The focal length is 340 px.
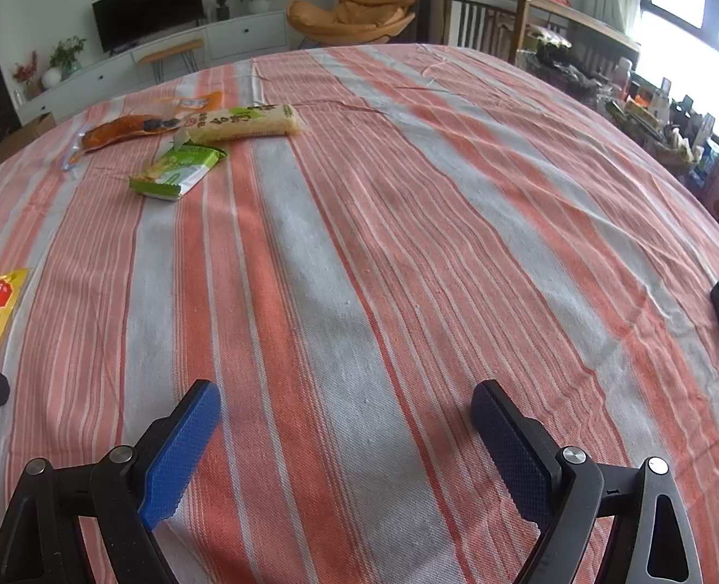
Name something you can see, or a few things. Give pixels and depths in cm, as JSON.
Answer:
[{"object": "worktop", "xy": [400, 235], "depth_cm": 16.8}]

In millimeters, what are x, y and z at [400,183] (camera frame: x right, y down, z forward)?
(25, -65, 197)

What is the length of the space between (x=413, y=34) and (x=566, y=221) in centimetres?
244.6

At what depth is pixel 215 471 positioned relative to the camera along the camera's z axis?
0.098 meters

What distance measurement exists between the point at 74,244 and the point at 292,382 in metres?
0.185

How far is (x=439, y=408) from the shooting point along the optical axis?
0.116 meters

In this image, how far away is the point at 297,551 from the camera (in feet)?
0.273

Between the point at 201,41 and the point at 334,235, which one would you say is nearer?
the point at 334,235

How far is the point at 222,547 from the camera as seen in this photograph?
0.081 metres

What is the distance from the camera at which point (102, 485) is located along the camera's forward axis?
0.165 ft

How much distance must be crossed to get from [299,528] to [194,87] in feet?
1.496

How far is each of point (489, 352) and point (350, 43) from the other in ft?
5.977

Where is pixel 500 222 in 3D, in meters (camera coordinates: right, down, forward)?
(0.080, -0.039, 0.177)

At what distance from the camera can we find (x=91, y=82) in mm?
1595

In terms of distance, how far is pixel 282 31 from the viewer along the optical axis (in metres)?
1.970

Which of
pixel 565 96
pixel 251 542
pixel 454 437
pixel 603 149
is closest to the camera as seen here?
pixel 251 542

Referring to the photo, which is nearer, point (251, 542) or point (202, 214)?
point (251, 542)

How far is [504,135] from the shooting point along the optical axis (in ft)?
0.815
